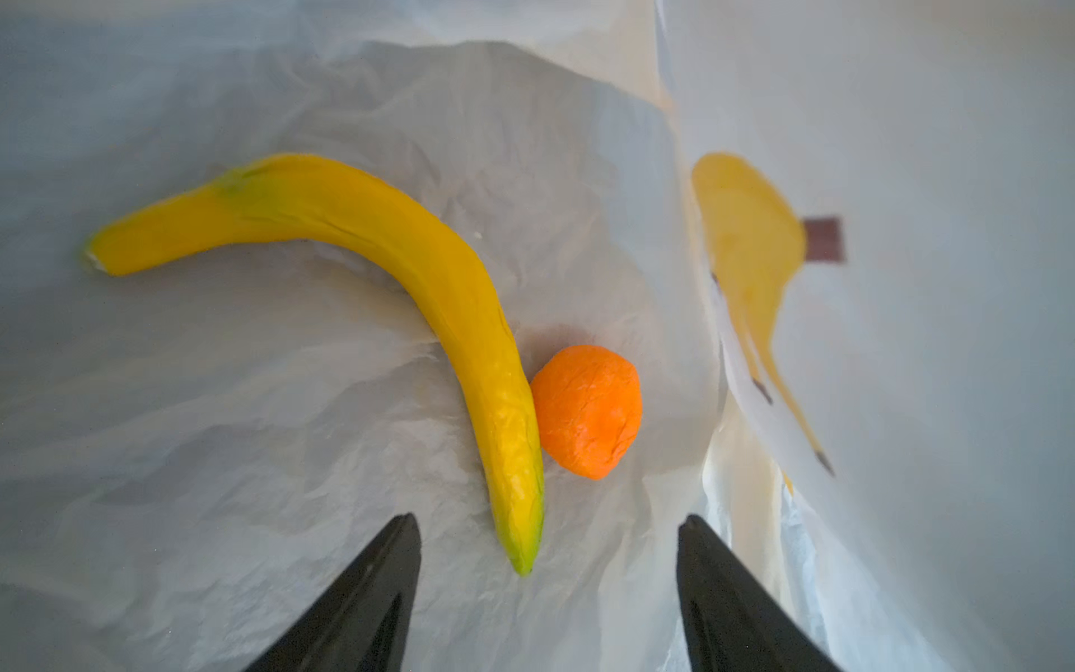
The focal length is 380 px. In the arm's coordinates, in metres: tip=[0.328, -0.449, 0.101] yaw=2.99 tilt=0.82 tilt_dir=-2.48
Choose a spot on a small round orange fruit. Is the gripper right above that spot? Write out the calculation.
Small round orange fruit: at (588, 393)
Going straight down, the gripper lands at: (422, 470)
Error right in the picture ≈ 0.064 m
Error up in the picture ≈ 0.030 m
Picture right, in the arm's axes = (cos(yaw), sin(yaw)) = (cos(2.99), sin(2.99)) = (-0.989, 0.151)
Picture up, in the arm's axes = (-sin(yaw), cos(yaw)) = (-0.151, -0.989)
Move = error right × picture right + error up × picture up = 0.064 × (-0.989, 0.151) + 0.030 × (-0.151, -0.989) = (-0.068, -0.020) m
Target = tip + move = (0.328, -0.449) + (-0.068, -0.020) = (0.260, -0.469) m
Length of the move = √((-0.068)² + (-0.020)²) = 0.071 m
Lined up (within 0.02 m)? 0.071 ≥ 0.02, so no
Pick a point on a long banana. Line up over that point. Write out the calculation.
Long banana: at (293, 197)
Going straight down, the gripper lands at: (422, 470)
Error right in the picture ≈ -0.052 m
Error up in the picture ≈ 0.094 m
Picture right, in the arm's axes = (cos(yaw), sin(yaw)) = (cos(2.99), sin(2.99)) = (-0.989, 0.151)
Picture up, in the arm's axes = (-sin(yaw), cos(yaw)) = (-0.151, -0.989)
Move = error right × picture right + error up × picture up = -0.052 × (-0.989, 0.151) + 0.094 × (-0.151, -0.989) = (0.037, -0.101) m
Target = tip + move = (0.328, -0.449) + (0.037, -0.101) = (0.365, -0.550) m
Length of the move = √(0.037² + (-0.101)²) = 0.108 m
Lined up before moving (within 0.02 m)? 0.108 ≥ 0.02, so no
